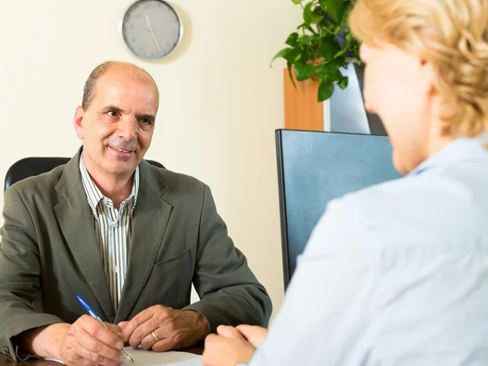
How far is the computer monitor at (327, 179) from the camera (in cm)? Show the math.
Edge pixels: (284, 129), (285, 290)
Physical span ~ 32.3 cm
Span in the image = sqrt((285 - 284)**2 + (290 - 129)**2) = 161 px
Focal length ~ 690 px
Distance = focal length * physical span / span in the image = 690 * 32.3 / 161 = 138.4 cm
